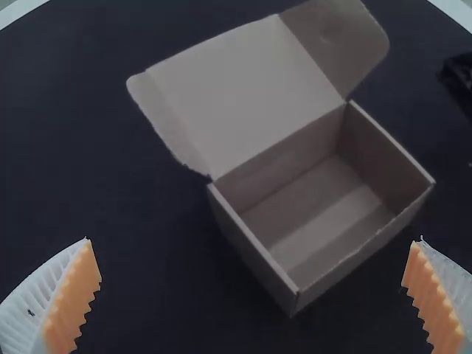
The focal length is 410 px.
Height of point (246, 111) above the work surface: 10 centimeters.
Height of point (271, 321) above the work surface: 0 centimeters.
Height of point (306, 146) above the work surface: 5 centimeters.
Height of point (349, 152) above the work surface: 2 centimeters.
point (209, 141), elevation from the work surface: 10 centimeters.
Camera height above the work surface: 39 centimeters.
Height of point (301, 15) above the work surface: 14 centimeters.
